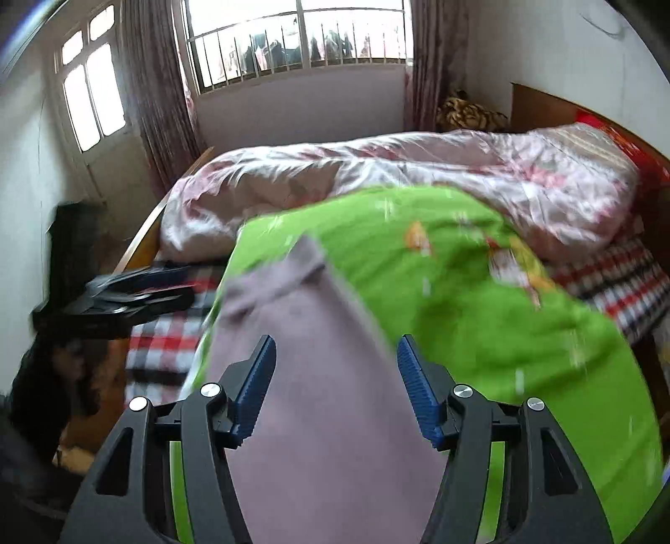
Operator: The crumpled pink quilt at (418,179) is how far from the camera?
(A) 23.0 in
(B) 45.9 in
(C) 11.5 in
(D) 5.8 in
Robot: (A)
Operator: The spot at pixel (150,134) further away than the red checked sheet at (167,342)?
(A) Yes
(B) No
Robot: (A)
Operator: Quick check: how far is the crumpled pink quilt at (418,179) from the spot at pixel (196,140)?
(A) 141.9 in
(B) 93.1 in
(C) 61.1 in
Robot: (C)
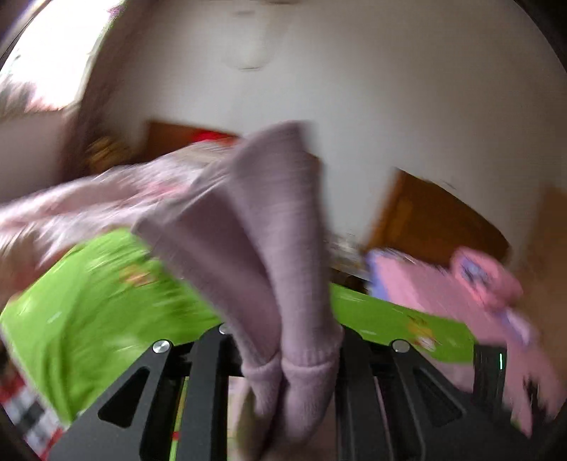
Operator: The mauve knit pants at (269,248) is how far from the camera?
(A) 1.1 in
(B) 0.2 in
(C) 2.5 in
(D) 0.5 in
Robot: (C)
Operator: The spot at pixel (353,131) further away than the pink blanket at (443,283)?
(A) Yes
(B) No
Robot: (A)
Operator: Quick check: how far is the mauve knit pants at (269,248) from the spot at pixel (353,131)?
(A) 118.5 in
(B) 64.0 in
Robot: (B)
